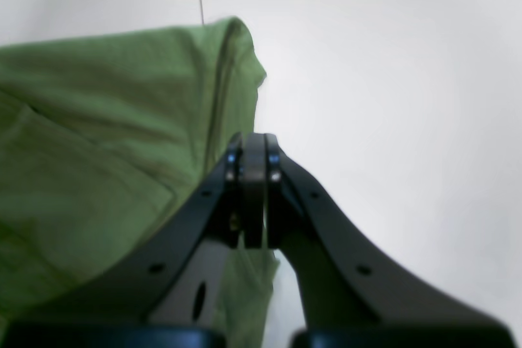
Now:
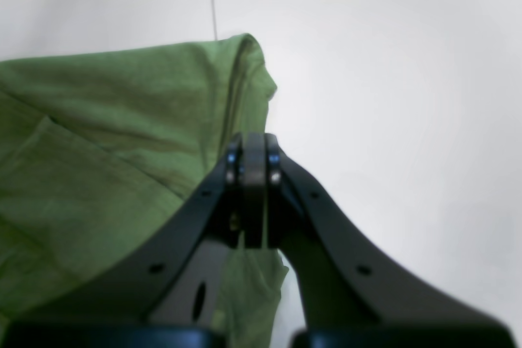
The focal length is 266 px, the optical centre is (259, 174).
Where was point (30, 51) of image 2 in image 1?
[16, 41]
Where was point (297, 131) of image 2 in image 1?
[290, 123]
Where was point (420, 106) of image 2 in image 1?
[415, 98]
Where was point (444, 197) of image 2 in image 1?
[438, 191]
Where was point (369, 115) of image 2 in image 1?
[363, 107]
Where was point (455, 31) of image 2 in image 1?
[450, 22]
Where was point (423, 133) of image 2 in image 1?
[418, 126]
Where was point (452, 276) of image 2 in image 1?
[446, 270]
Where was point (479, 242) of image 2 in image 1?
[472, 236]
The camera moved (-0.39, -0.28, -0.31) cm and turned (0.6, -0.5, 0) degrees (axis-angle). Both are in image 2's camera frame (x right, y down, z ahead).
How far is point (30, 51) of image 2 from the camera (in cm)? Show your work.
Same point in image 1: (16, 41)
Lens distortion: small
With the camera's turn undone = (16, 41) rotated by (-0.6, 0.5, 0) degrees = (21, 45)
Parallax in x = 21 - 30 = -9 px, too small to triangulate
Depth by eye ≈ 19.5 cm
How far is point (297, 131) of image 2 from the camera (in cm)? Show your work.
Same point in image 1: (290, 123)
Lens distortion: small
With the camera's turn undone = (290, 123) rotated by (-0.6, 0.5, 0) degrees = (292, 126)
Parallax in x = 292 - 297 = -5 px, too small to triangulate
Depth by eye ≈ 20.0 cm
